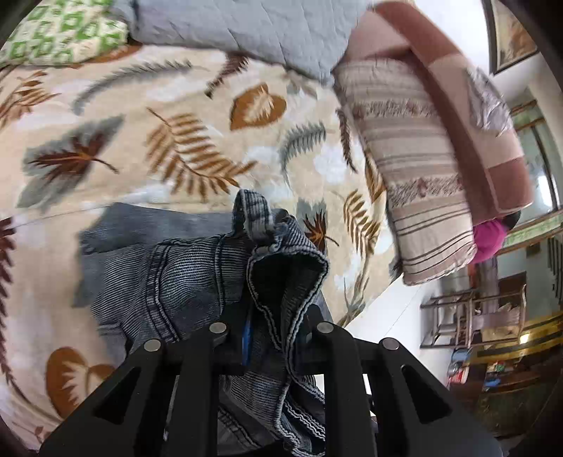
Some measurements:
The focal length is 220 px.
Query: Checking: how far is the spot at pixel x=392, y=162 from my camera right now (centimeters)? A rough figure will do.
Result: ~50 cm.
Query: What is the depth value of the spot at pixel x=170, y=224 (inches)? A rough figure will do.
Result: ~8 in.
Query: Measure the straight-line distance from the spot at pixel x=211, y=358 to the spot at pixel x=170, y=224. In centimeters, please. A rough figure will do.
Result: ~18 cm.
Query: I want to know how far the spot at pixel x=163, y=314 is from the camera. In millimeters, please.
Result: ~132 mm.
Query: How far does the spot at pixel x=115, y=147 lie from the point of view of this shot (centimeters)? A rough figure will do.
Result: ~21 cm.
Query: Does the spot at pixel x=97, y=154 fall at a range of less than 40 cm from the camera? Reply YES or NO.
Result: YES.
